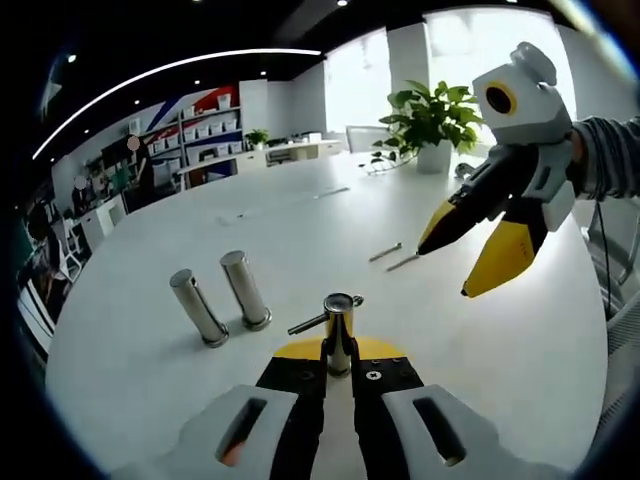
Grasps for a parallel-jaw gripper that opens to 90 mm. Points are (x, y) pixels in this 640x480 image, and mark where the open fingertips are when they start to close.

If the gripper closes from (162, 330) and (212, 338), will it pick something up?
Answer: No

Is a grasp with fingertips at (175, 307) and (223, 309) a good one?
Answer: Yes

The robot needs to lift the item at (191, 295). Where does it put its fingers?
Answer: [[176, 322], [218, 295]]

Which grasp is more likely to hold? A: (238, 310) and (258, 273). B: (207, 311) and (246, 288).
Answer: A

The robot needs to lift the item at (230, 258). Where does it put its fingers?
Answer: [[220, 300], [269, 282]]

